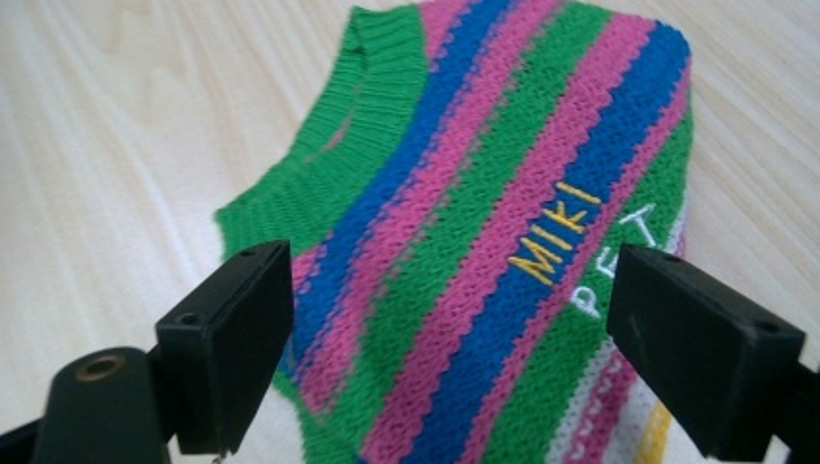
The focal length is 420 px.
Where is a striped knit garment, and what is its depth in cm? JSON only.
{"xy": [482, 163], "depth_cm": 13.9}
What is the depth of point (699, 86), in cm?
15.4
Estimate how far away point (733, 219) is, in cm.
14.1
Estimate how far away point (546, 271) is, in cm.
12.7
